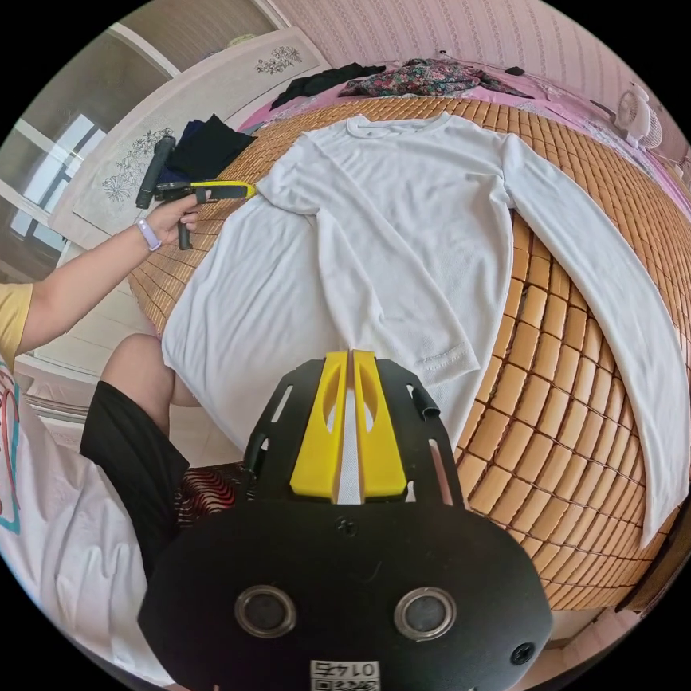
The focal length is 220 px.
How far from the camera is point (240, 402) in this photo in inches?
9.49

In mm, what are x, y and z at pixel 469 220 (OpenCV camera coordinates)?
(141, -143, 209)

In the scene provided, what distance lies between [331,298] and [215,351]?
182mm

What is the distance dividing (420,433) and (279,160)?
0.551m

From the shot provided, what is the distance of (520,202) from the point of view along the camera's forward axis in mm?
177

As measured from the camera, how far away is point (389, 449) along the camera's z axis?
67 millimetres

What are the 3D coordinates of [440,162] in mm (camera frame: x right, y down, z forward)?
(142, -273, 252)

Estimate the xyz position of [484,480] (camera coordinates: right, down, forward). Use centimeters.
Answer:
(11.3, 10.8, 13.9)

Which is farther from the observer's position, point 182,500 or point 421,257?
point 182,500

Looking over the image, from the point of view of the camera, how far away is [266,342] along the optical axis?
9.88 inches

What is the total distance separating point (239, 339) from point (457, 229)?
0.958 ft

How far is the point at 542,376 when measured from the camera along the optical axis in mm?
144

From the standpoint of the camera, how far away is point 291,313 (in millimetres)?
249

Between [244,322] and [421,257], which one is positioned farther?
[244,322]

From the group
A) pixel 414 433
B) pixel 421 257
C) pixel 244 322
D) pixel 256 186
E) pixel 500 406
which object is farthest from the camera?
pixel 256 186

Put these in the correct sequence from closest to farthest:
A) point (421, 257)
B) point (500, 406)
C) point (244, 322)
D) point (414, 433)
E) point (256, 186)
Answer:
1. point (414, 433)
2. point (500, 406)
3. point (421, 257)
4. point (244, 322)
5. point (256, 186)

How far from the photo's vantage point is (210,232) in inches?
16.07

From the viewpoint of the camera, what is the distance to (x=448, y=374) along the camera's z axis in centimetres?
17.4

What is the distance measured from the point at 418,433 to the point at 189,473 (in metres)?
0.510

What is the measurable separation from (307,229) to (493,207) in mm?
238

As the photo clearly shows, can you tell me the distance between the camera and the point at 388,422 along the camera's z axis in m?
0.076

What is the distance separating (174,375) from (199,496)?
274 millimetres

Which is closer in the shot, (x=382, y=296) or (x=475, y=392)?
(x=475, y=392)
